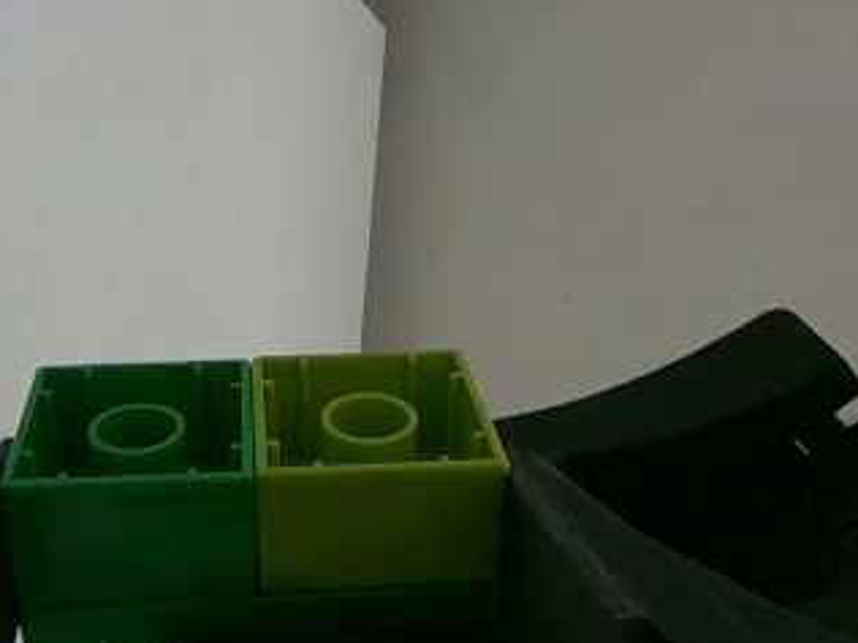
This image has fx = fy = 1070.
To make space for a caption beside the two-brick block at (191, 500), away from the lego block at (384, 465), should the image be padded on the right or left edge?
Left.
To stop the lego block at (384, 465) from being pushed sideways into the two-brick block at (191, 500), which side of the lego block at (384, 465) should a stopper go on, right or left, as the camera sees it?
Left.
